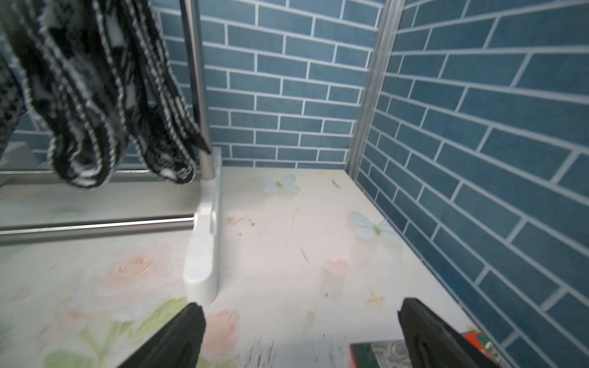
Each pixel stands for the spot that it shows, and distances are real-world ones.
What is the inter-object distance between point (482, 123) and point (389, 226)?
22.3 cm

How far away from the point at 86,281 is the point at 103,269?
0.060ft

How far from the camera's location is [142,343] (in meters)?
0.064

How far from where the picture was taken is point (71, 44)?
0.565ft

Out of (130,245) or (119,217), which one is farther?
(119,217)

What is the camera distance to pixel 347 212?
449 millimetres

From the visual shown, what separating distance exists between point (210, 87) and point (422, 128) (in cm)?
48.5

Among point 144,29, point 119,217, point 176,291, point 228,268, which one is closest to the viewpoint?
point 144,29

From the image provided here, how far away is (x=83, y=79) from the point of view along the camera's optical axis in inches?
7.19

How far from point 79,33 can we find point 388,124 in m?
0.555

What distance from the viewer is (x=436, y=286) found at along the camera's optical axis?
1.059ft

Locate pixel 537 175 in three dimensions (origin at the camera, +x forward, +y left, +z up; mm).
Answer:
(258, -301, 16)

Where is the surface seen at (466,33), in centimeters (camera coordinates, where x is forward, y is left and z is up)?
(35.0, -28.8, 24.6)

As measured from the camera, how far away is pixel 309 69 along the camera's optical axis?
0.508m

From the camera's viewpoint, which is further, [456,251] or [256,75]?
[256,75]

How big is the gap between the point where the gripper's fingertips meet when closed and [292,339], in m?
0.171

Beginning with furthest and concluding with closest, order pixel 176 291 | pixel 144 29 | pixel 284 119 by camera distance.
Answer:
pixel 284 119 > pixel 176 291 > pixel 144 29

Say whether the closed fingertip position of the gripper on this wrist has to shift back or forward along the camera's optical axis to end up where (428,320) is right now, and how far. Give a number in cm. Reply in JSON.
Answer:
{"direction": "back", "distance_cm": 2.1}

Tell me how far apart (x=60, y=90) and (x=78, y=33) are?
48 millimetres

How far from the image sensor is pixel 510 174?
0.285 metres

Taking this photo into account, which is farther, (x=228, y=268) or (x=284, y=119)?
(x=284, y=119)

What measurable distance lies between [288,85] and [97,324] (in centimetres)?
51.5

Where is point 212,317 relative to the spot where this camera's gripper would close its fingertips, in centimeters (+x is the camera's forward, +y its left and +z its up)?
(14.1, 9.7, -8.6)

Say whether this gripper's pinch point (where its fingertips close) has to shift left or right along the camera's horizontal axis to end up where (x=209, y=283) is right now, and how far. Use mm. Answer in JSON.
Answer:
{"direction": "left", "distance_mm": 102}

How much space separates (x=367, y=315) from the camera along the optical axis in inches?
10.44

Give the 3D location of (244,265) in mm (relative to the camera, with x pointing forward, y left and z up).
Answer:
(300, 74, -103)

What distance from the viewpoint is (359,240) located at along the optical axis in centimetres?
38.2
